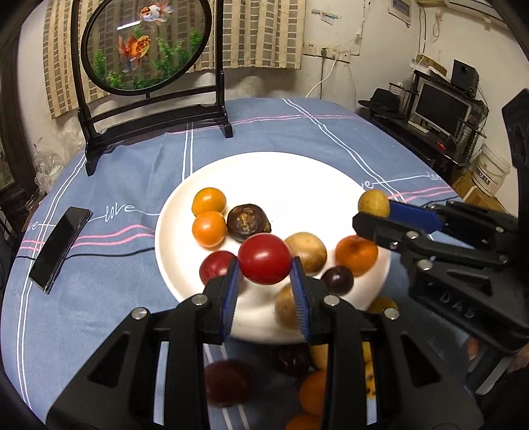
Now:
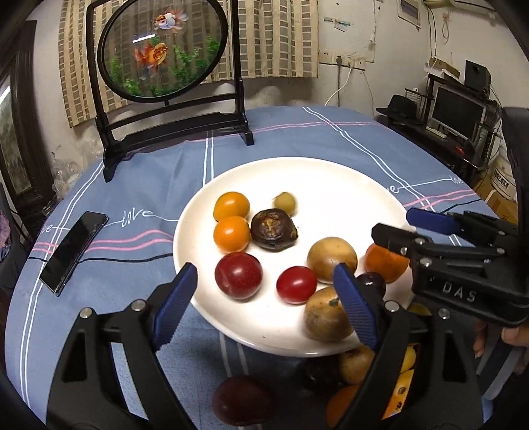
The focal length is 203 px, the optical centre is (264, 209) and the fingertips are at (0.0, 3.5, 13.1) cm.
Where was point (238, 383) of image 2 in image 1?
[218, 368]
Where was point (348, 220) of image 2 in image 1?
[321, 214]
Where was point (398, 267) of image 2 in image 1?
[365, 261]
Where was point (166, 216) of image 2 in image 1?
[146, 210]
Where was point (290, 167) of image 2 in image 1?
[267, 161]
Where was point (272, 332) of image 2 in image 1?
[247, 321]
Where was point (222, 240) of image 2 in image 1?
[200, 234]
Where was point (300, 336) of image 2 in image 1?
[272, 325]
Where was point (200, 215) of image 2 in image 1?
[179, 210]
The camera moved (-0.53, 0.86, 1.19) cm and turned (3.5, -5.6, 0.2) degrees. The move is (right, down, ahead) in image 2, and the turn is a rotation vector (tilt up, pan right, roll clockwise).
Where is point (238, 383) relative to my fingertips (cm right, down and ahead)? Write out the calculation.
Match in image 1: (218, 368)
Lens distortion: too large to triangulate
Depth: about 9.1 cm
Right of the camera: about -1.6 cm
Down from the camera: about 10.7 cm
From the fingertips = (right, down, depth) - fingertips = (-1.6, 10.7, 9.1) - (0.0, 3.5, 13.1) = (-1.6, 7.2, -4.0) cm
If I closed now, would that point be between the fingertips? no
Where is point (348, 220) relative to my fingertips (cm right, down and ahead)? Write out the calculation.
Match in image 1: (321, 214)
Lens distortion: small
With the camera's turn undone = (321, 214) rotated by (-3.5, 5.6, -0.2) degrees = (343, 227)
Parallax in y = 227 - 220 = 7 px, too small to triangulate
Depth: about 23.2 cm
Right of the camera: about 10.3 cm
Down from the camera: about 1.2 cm
From the fingertips = (right, down, depth) - fingertips = (10.3, 1.2, 23.2) - (0.0, 3.5, 13.1) = (10.3, -2.3, 10.1) cm
If I closed now, would that point be between the fingertips? no
